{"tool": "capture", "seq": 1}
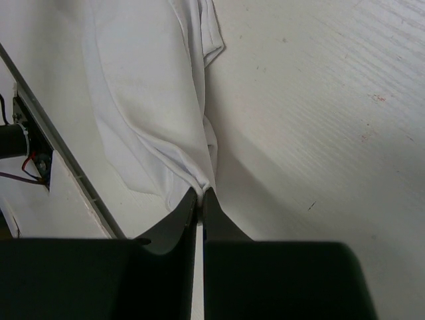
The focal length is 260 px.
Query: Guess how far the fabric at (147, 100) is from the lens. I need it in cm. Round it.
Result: Approx. 20 centimeters.
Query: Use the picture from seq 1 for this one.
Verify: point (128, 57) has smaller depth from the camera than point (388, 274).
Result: No.
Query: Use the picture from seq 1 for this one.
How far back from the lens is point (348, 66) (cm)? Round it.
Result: Approx. 14 centimeters.
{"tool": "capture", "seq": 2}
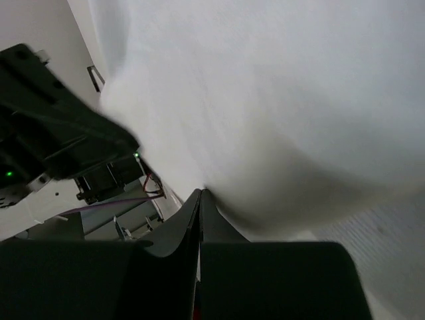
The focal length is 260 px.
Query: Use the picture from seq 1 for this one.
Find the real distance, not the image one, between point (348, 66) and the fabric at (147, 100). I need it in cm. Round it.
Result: Approx. 14 centimeters.
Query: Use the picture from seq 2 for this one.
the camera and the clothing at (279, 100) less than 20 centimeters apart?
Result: Yes.
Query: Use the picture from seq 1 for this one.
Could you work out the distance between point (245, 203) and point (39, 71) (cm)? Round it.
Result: Approx. 44 centimeters.
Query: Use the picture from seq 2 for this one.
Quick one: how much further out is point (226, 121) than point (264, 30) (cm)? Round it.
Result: Approx. 5 centimeters.
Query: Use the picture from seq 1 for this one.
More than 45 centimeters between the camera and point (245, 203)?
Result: No.
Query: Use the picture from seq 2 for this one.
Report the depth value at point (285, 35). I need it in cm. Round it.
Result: Approx. 9 centimeters.
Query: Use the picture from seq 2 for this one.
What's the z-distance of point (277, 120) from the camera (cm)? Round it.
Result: Approx. 11 centimeters.
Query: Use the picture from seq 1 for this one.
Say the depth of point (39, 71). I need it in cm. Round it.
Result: Approx. 44 centimeters.
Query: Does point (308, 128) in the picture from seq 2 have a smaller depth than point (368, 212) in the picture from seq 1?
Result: Yes.
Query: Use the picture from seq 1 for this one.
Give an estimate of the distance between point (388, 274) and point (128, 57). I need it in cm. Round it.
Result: Approx. 23 centimeters.
